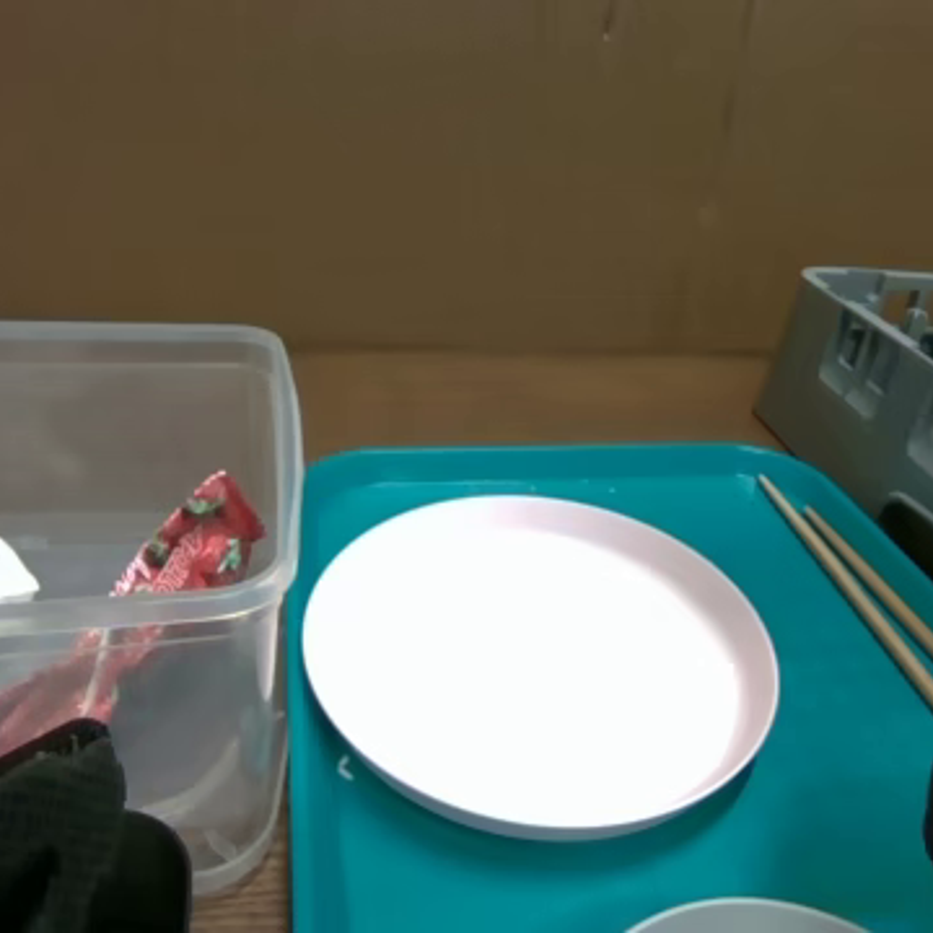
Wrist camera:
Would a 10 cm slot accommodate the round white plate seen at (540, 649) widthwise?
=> No
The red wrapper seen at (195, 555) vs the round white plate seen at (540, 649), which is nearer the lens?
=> red wrapper
